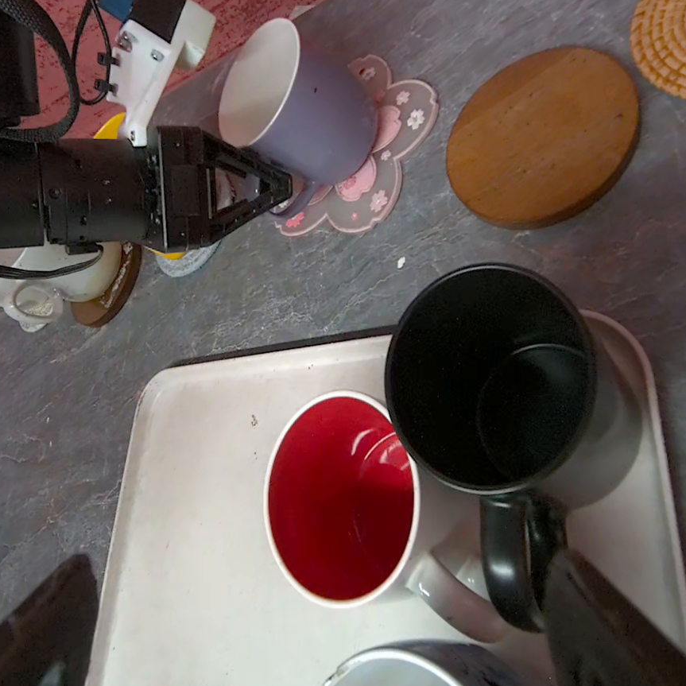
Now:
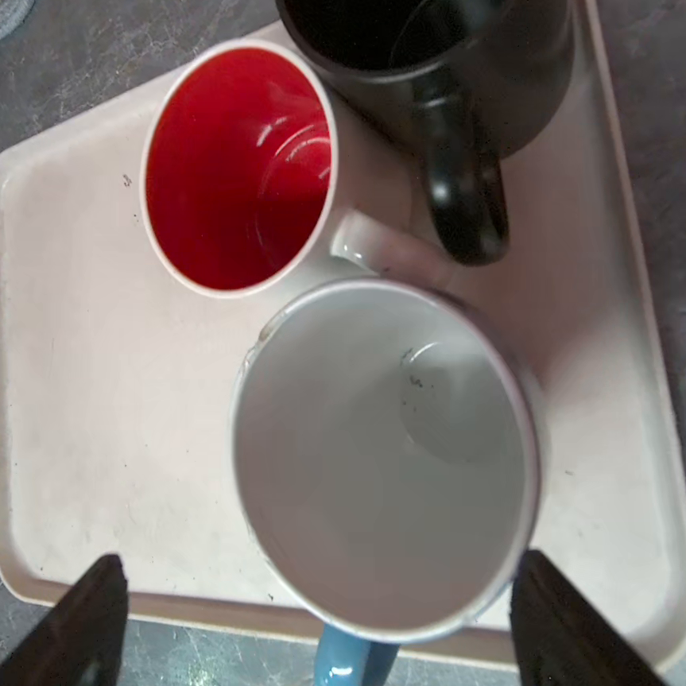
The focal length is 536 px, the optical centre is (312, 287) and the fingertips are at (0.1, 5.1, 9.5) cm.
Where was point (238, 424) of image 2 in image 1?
out of view
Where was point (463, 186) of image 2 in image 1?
[515, 570]
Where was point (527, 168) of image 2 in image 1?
[593, 521]
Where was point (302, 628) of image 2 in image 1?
out of view
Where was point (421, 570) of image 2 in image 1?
out of view
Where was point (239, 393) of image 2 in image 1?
out of view
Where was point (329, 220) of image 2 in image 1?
[407, 565]
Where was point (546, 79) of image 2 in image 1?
[612, 453]
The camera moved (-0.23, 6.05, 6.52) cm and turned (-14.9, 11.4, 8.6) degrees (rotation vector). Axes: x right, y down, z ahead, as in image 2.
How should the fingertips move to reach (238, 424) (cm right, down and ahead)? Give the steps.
Same point in image 1: out of view, so can't triangulate
Depth ~ 15.1 cm
Right of the camera ~ -2.1 cm
Down from the camera ~ 3.6 cm
Offset = (right, down, depth) - fingertips = (-2.1, 3.6, 15.1) - (0.1, 5.1, 9.5) = (-2.2, -1.5, 5.6) cm
Between the fingers? no
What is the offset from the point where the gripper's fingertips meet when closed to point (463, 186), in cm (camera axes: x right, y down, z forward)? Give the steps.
Same point in image 1: (515, 570)
Lens distortion: small, but non-square pixels can throw off triangulation
Depth ~ 15.2 cm
Right of the camera ~ 4.3 cm
Down from the camera ~ -2.7 cm
Offset = (right, down, depth) - fingertips = (4.3, -2.7, 15.2) - (0.1, 5.1, 9.5) = (4.2, -7.8, 5.7) cm
Between the fingers? no
